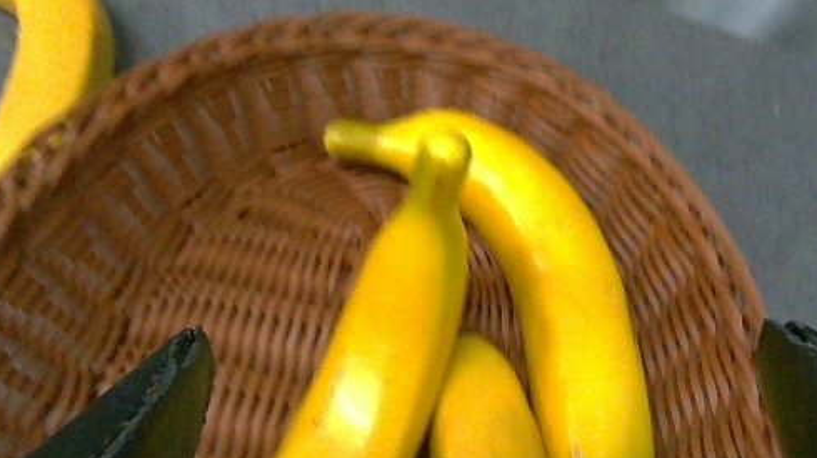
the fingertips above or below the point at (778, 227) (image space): below
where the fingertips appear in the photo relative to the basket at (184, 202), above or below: below
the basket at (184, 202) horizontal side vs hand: left
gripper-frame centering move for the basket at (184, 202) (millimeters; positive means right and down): (-98, 65)
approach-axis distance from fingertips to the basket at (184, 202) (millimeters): 150
